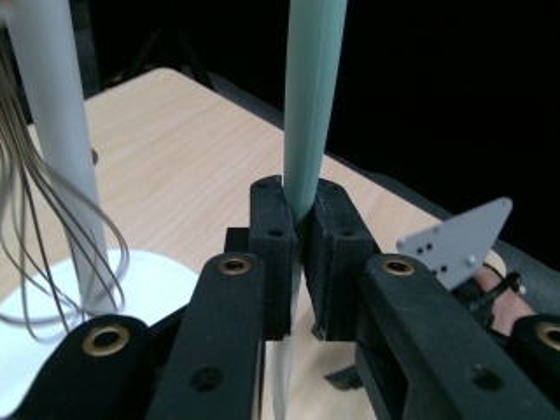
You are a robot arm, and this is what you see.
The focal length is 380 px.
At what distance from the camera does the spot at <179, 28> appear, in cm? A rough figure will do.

around 141 cm

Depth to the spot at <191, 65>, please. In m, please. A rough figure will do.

around 1.48 m

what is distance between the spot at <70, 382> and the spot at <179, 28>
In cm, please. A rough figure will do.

around 157 cm

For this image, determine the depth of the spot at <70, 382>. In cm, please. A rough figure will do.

around 5 cm

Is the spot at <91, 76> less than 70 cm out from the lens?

nope

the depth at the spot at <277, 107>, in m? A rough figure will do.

around 1.68 m

